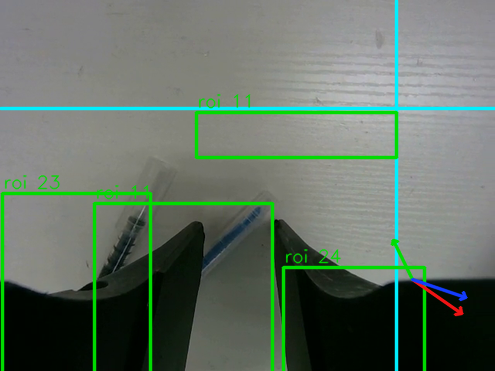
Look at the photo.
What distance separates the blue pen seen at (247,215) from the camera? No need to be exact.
About 15 cm.
